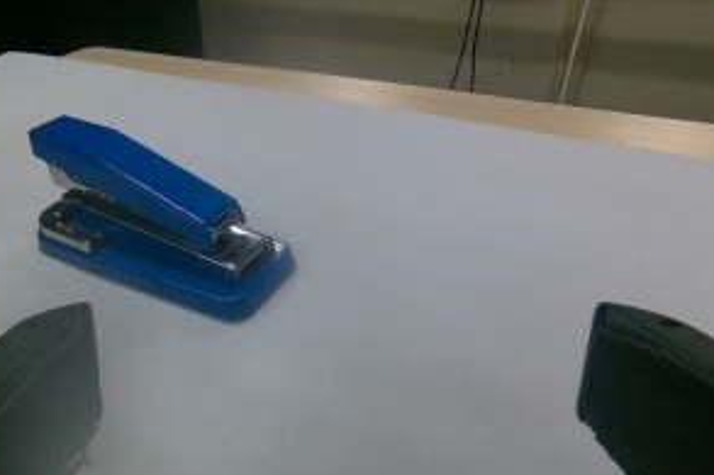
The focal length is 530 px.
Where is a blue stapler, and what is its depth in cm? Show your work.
Position in the image: (144, 225)
Opposite edges: (128, 284), (175, 166)
Size in pixels = sqrt((175 - 128)**2 + (284 - 166)**2) = 127 px
Physical size ~ 5.7 cm
Depth = focal length * physical size / size in pixels = 530 * 5.7 / 127 = 23.8 cm
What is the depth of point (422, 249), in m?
0.250
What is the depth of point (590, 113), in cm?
39.4
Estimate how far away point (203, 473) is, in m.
0.171
